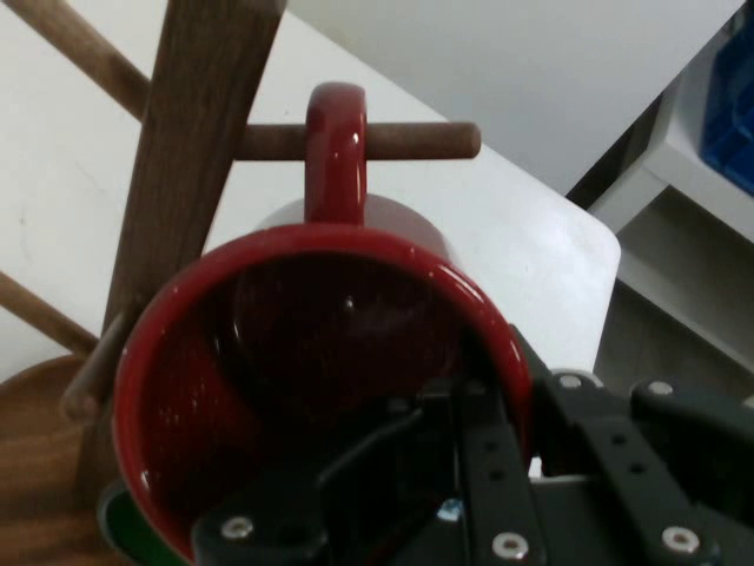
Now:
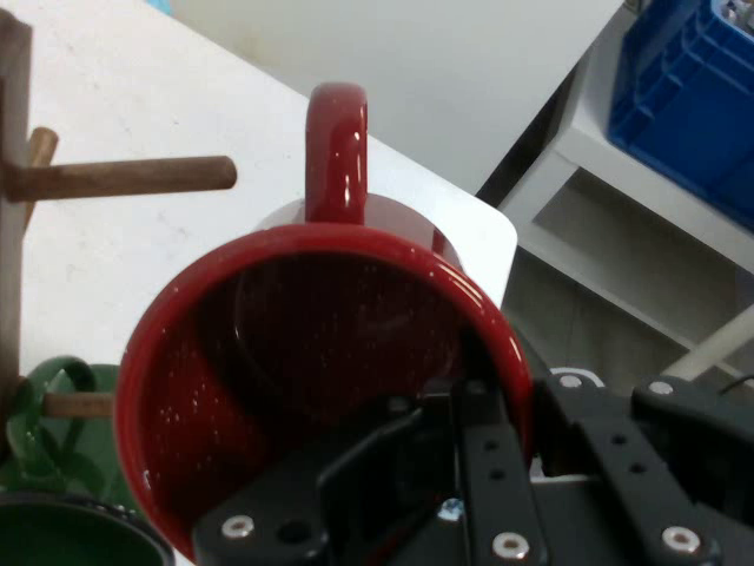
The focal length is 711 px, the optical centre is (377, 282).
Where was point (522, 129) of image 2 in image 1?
[611, 142]
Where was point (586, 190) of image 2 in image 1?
[671, 210]
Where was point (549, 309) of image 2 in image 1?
[618, 330]
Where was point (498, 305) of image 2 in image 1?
[602, 321]
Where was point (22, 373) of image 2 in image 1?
hidden
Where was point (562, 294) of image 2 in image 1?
[632, 315]
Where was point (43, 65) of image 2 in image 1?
hidden
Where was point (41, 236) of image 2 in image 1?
hidden
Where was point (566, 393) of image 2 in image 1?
on the gripper
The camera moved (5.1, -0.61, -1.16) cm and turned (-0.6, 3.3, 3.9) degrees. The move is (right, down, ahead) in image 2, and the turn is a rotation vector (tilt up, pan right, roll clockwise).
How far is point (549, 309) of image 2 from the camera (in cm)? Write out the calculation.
Same point in image 1: (618, 330)
Lens distortion: small
Corrected for the turn = (618, 330) rotated by (0.6, -3.3, -3.9) degrees = (575, 307)
Parallax in x = 575 − 549 = 26 px
Pixels from centre = 575 − 377 = 198 px
Depth = (focal length × move right − pixels from centre × move ahead) / parallax = (711 × 5.1 − 198 × (-1.16)) / 26 = (3626.1 − (-229.68)) / 26 = 3855.78 / 26 = 148.3 cm
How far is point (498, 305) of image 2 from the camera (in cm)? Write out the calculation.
Same point in image 1: (602, 321)
Lens distortion: small
Corrected for the turn = (602, 321) rotated by (0.6, -3.3, -3.9) degrees = (559, 299)
Parallax in x = 559 − 498 = 61 px
Pixels from centre = 559 − 377 = 182 px
Depth = (focal length × move right − pixels from centre × move ahead) / parallax = (711 × 5.1 − 182 × (-1.16)) / 61 = (3626.1 − (-211.12)) / 61 = 3837.22 / 61 = 62.9 cm
